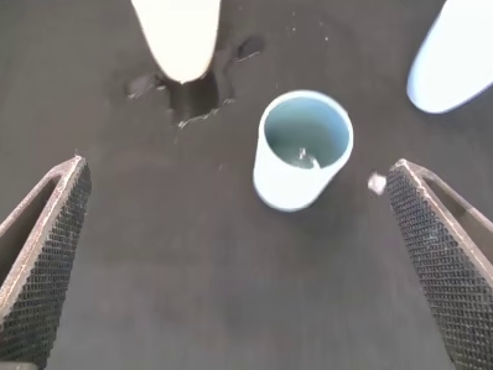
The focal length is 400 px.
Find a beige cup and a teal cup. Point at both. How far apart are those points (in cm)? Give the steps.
Beige cup: at (176, 20), depth ≈ 36.9 cm
Teal cup: at (304, 147), depth ≈ 39.6 cm
Difference in the image plane ≈ 17.0 cm
Depth difference = 39.6 - 36.9 = 2.7 cm
Total distance = √(difference in the image plane² + depth difference²) = √(17.0² + 2.7²) = 17.2 cm
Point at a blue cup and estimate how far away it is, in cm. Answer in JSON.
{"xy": [473, 46], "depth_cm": 32.4}
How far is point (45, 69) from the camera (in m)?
0.465
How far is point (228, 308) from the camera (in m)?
0.356
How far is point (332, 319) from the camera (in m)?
0.348
